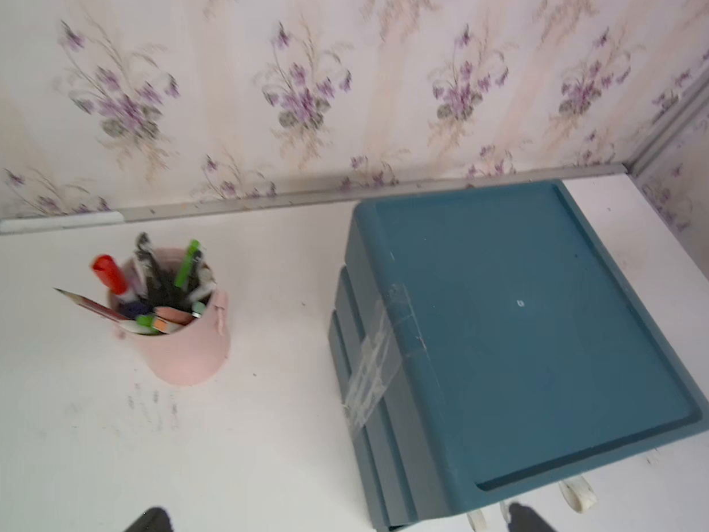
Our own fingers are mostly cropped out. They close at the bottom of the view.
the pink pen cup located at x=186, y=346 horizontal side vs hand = left
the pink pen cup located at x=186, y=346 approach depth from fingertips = 9.8 in
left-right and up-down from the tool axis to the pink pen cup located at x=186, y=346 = left by 6.0 in, then down by 4.2 in
